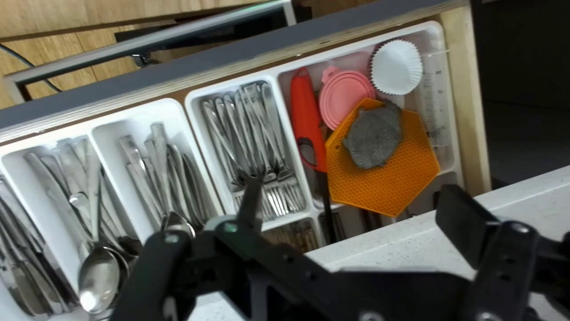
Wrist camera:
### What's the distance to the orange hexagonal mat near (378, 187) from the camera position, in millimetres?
Roughly 494 millimetres.

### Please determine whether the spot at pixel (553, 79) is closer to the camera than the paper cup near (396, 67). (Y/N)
N.

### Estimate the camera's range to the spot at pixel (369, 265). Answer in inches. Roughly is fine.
Looks like 16 inches.

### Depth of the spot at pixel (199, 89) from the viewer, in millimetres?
That's 425 millimetres.

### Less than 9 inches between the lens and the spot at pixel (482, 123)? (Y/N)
N.

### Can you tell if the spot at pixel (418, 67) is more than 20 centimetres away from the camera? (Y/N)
Y.

